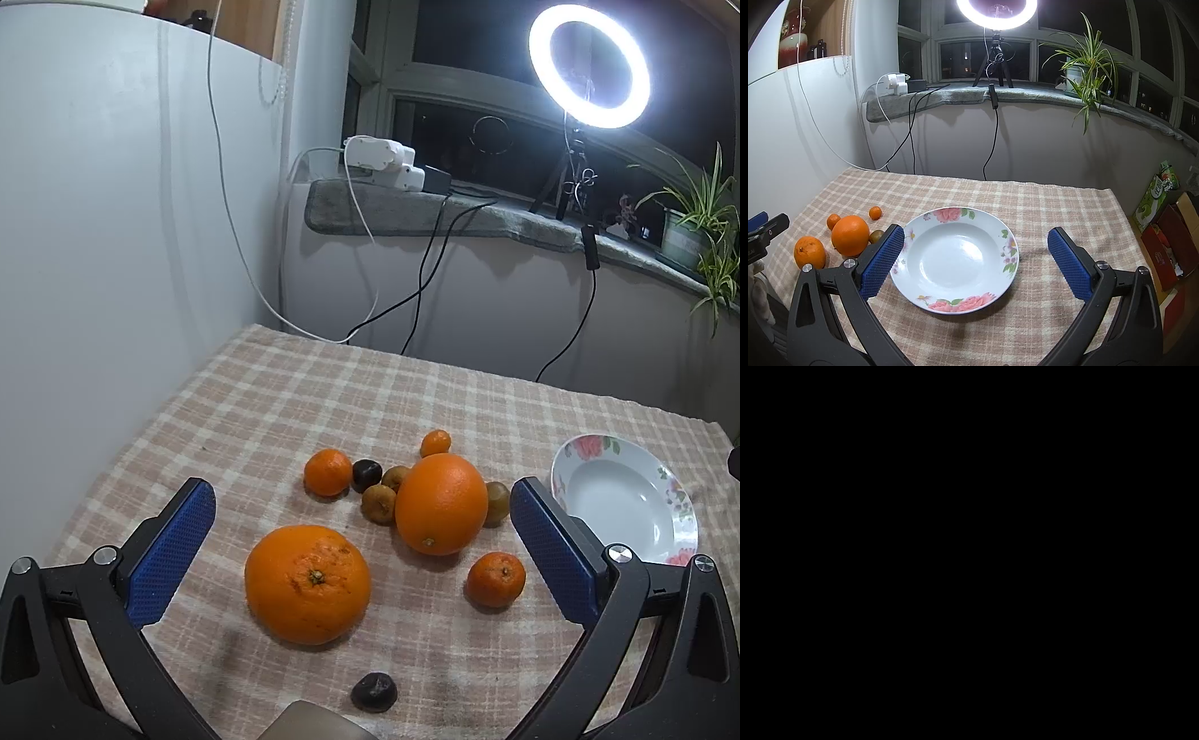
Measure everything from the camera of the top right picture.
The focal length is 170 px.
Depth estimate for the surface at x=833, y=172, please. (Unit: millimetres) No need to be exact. Somewhere near 430 millimeters.
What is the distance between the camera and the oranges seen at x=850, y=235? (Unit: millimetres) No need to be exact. Around 208 millimeters.
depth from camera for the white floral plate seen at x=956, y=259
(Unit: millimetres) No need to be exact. Around 237 millimeters.
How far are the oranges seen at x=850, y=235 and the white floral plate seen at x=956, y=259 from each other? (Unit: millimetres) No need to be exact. Roughly 172 millimeters.
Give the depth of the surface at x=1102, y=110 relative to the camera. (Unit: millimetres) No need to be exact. The surface at x=1102, y=110 sits about 382 millimeters away.
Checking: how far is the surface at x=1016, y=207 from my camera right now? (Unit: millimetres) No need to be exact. Roughly 335 millimeters from the viewpoint.
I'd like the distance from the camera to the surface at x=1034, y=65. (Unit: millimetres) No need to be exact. 948 millimeters from the camera.
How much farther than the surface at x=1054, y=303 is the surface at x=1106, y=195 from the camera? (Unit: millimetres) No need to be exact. 173 millimeters, approximately.
